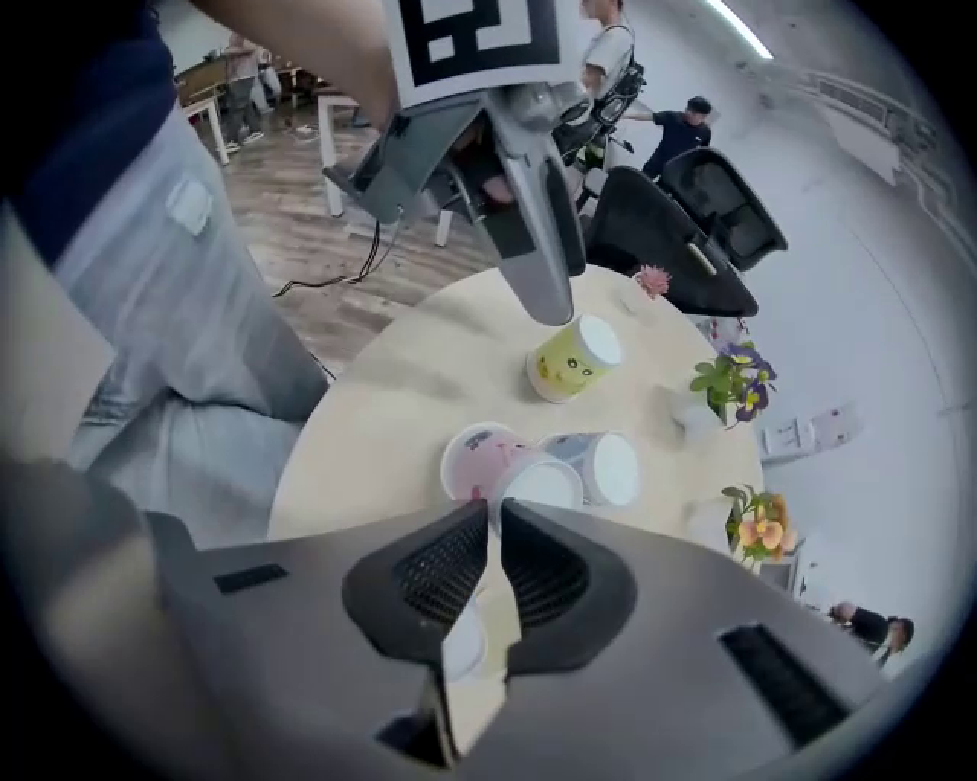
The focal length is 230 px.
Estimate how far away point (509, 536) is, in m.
0.097
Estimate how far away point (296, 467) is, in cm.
14.6
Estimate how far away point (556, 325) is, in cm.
14.0
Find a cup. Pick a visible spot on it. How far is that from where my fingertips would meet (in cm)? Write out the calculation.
Where the fingertips would meet: at (480, 495), depth ≈ 10.7 cm
Cup: at (585, 351), depth ≈ 17.8 cm
Forward = object depth - fingertip depth = 17.8 - 10.7 = 7.1 cm
Right of the fingertips ≈ 8.0 cm
Down from the fingertips ≈ -8.2 cm
Distance = √(forward² + right² + down²) = √(7.1² + 8.0² + (-8.2)²) = 13.5 cm
